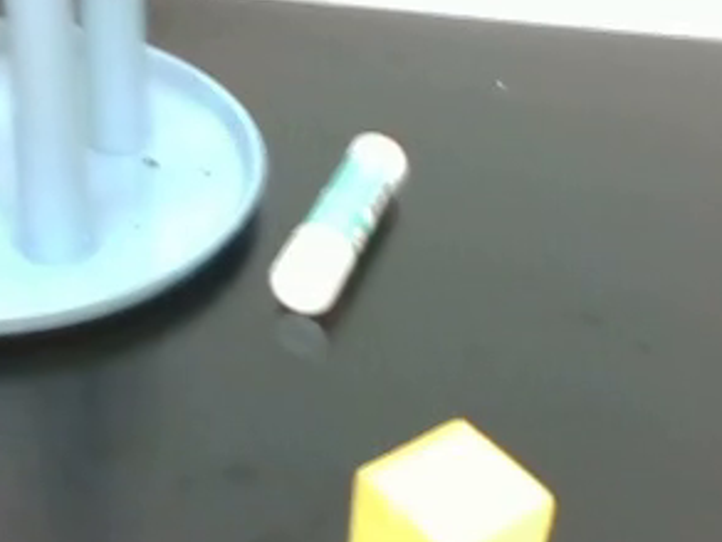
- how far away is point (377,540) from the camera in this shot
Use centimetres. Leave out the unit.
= 40.7
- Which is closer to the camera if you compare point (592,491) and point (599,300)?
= point (592,491)
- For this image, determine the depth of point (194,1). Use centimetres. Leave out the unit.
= 68.5
